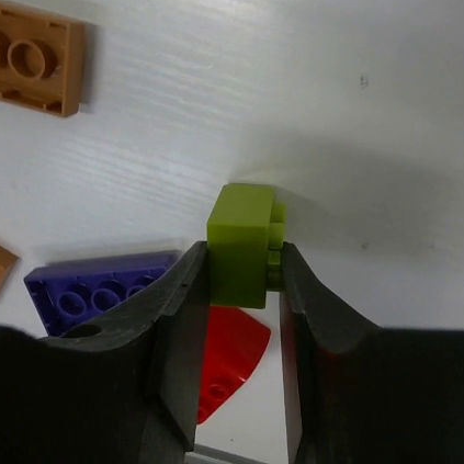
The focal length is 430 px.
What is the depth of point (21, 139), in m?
0.167
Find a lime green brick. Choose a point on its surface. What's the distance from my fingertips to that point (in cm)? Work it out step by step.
Where the fingertips would meet: at (245, 253), depth: about 14.9 cm
Lime green brick: at (246, 222), depth: about 13.5 cm
Ahead = object depth - fingertip depth = 13.5 - 14.9 = -1.4 cm
Right of the fingertips: about 0.1 cm
Down from the fingertips: about -1.1 cm
Distance = sqrt(ahead^2 + right^2 + down^2) = sqrt((-1.4)^2 + 0.1^2 + (-1.1)^2) = 1.8 cm
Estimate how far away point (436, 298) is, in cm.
17.4
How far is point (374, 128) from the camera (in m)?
0.150
